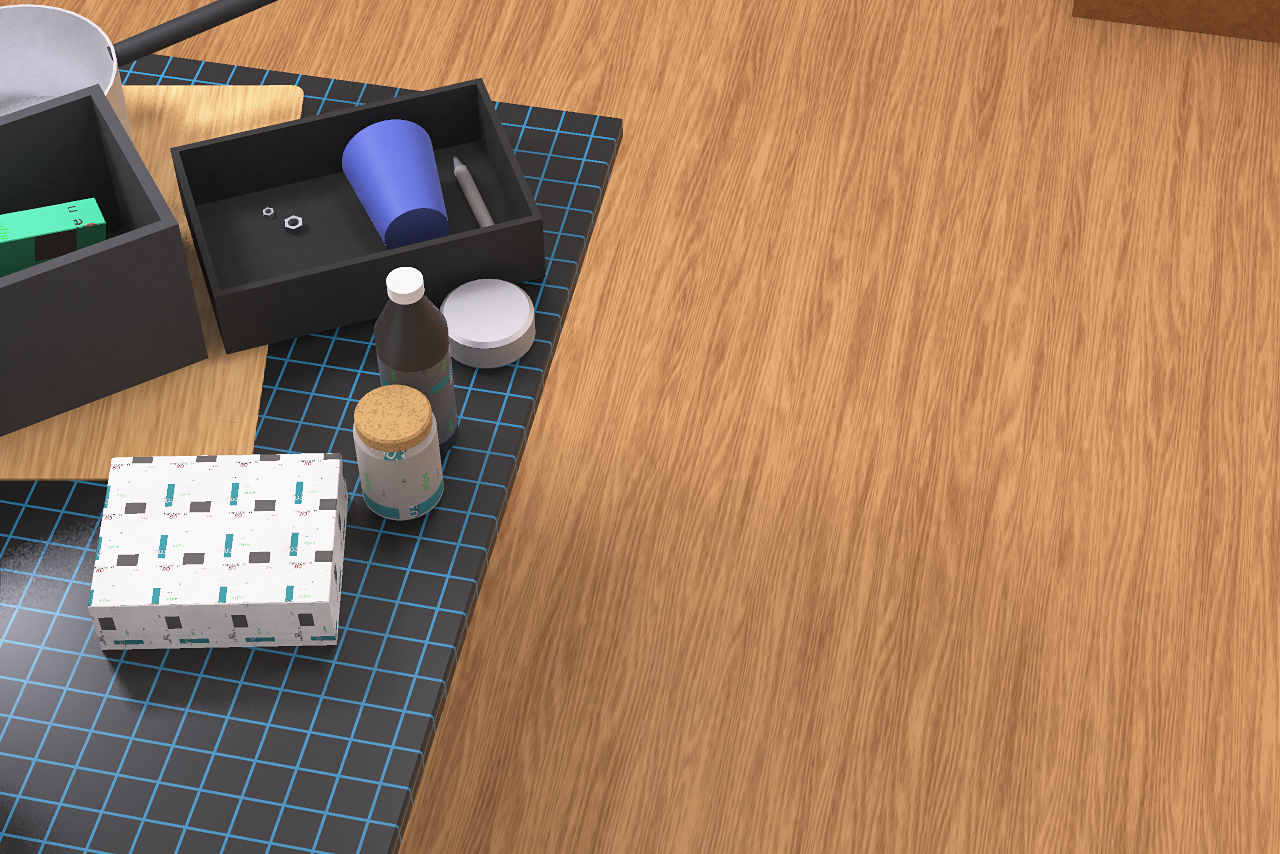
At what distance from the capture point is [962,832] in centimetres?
264.5

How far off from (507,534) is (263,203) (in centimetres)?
78.9

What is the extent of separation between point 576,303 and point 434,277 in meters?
1.044

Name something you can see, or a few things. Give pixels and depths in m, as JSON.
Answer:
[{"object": "cup", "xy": [397, 182], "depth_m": 2.144}, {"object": "jar", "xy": [398, 452], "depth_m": 1.931}]

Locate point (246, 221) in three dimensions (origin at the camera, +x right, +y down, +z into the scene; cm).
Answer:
(-37.1, -19.4, 222.3)

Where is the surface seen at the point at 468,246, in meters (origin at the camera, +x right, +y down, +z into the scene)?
(-0.154, -0.162, 2.116)

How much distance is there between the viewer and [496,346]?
2.084 m

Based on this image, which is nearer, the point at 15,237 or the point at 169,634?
the point at 169,634

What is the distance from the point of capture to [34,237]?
203.6 cm

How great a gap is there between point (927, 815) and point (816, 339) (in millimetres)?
729

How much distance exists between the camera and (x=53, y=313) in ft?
6.525

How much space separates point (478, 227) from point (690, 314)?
0.966 m

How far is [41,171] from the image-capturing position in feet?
6.969

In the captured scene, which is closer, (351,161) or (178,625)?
(178,625)

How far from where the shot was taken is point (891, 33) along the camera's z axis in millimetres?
3519

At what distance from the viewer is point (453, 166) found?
226.9cm

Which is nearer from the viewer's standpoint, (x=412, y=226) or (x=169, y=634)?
(x=169, y=634)

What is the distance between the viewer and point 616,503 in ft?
9.681
